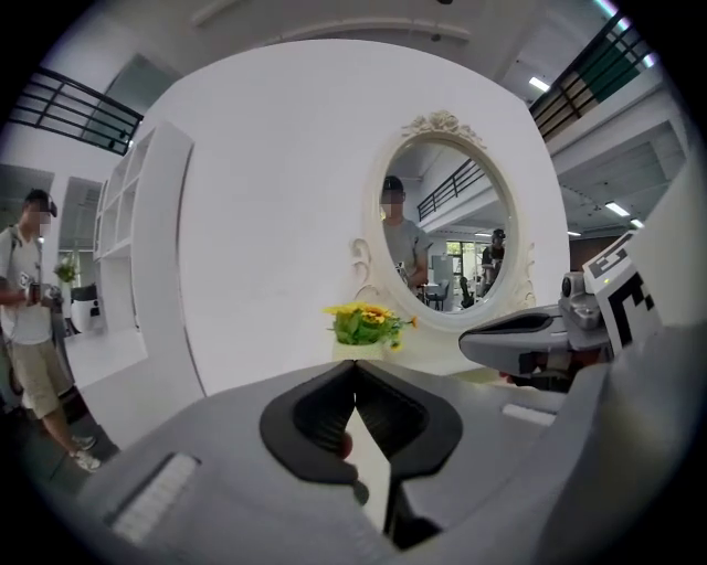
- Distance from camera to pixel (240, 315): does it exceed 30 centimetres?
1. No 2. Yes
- 2.
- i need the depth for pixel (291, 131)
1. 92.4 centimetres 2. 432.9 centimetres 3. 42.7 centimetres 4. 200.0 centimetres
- 3.
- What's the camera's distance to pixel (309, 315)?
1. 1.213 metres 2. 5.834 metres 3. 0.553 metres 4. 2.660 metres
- 3.
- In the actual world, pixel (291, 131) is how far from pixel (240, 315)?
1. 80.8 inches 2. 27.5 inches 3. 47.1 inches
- 2.
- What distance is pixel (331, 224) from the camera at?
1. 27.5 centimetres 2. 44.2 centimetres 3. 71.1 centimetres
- 2.
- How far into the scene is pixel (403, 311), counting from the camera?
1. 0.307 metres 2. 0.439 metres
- 2.
